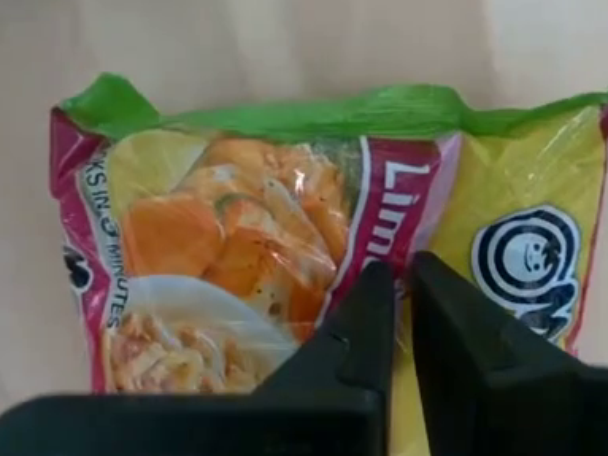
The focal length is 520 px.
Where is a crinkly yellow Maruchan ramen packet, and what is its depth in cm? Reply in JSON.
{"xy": [235, 205], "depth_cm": 9.4}
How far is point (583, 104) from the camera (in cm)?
10.0
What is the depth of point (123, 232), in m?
0.096
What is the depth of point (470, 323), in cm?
7.6
